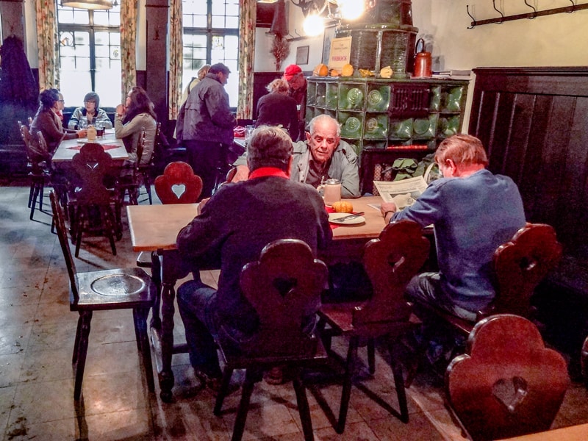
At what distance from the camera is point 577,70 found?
3.20 m

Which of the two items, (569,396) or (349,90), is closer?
(569,396)

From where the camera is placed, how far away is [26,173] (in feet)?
23.0

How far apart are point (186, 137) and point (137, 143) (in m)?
0.48

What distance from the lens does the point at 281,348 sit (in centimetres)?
197

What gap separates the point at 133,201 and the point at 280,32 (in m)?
4.28

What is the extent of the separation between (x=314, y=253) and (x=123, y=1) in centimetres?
694

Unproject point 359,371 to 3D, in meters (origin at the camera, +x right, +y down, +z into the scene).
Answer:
(0.35, 0.80, 2.83)

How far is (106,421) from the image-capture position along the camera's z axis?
231 cm

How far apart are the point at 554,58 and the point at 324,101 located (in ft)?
6.34

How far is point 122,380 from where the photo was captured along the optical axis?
2.61m

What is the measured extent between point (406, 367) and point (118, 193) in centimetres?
307

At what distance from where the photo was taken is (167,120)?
781 cm

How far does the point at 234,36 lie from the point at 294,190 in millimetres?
7461

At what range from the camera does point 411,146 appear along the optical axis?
15.0 ft

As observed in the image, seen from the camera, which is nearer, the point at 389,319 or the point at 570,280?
the point at 389,319

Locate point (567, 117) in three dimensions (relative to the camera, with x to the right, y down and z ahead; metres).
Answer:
(1.71, -0.64, 3.33)

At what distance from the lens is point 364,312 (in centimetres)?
222

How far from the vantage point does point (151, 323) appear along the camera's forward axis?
9.46 feet

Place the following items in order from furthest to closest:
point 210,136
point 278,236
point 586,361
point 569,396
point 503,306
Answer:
point 210,136, point 569,396, point 503,306, point 278,236, point 586,361

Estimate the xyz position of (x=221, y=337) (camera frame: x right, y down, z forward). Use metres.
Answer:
(-0.28, 0.45, 2.06)

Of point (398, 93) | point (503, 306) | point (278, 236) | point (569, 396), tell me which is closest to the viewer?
point (278, 236)
